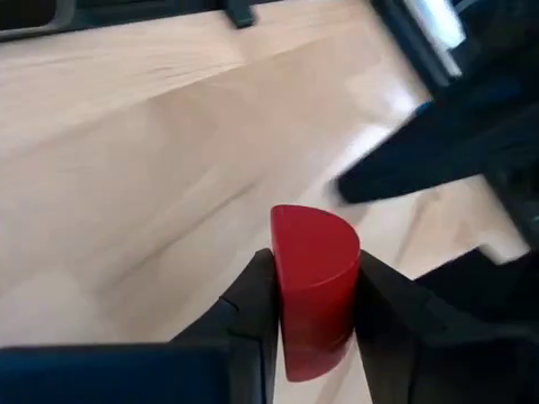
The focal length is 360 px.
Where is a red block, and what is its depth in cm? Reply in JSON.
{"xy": [311, 287], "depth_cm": 7.7}
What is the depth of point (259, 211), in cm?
21.0
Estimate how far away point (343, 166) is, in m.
0.285
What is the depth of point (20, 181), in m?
0.136
